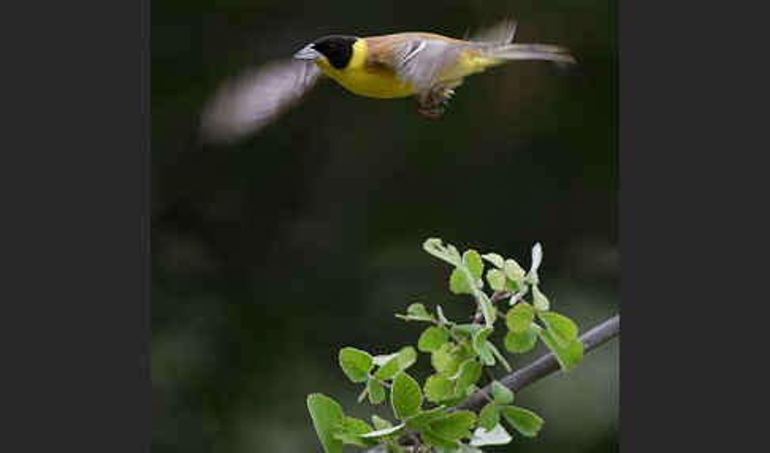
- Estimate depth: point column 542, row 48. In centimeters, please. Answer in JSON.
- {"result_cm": 97.4}
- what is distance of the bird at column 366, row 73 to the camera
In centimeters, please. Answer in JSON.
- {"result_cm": 94.6}
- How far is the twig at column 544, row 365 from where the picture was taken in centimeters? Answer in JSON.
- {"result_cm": 86.4}
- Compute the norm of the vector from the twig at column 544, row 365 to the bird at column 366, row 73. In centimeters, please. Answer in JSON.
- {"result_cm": 21.6}
